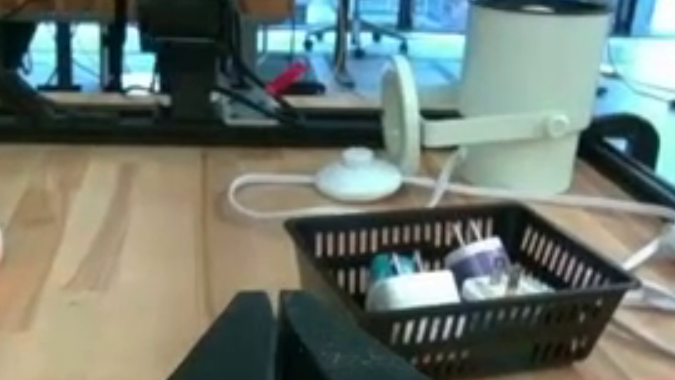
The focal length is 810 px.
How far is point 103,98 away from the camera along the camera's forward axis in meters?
0.819

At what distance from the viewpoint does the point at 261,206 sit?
62.5 cm

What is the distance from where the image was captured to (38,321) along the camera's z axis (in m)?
0.440

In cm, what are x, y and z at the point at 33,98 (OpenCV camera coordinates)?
(-28.2, -8.5, 72.4)

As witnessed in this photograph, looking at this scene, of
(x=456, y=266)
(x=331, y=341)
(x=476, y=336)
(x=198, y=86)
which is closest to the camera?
(x=331, y=341)

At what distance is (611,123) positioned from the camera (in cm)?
78.3

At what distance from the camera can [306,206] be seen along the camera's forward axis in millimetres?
626

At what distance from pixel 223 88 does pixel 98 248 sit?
0.885ft

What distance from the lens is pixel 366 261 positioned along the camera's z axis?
48.8 cm

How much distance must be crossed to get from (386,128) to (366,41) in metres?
3.608

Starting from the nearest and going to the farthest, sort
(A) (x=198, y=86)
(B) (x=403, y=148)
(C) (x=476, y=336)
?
(C) (x=476, y=336), (B) (x=403, y=148), (A) (x=198, y=86)

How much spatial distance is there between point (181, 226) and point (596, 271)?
277mm

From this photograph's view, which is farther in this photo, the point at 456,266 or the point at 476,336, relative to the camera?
the point at 456,266

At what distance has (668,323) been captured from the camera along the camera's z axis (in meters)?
0.500

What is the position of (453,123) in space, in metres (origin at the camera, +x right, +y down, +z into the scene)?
(0.086, -0.051, 0.646)

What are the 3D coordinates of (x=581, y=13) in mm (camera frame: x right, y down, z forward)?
(180, -133, 648)

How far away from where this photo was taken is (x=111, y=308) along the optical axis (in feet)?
1.511

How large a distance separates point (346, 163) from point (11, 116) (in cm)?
32.5

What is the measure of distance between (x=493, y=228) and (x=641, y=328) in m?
0.098

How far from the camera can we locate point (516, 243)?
515 mm

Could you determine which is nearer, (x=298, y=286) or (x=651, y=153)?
(x=298, y=286)

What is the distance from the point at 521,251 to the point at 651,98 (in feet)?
12.700
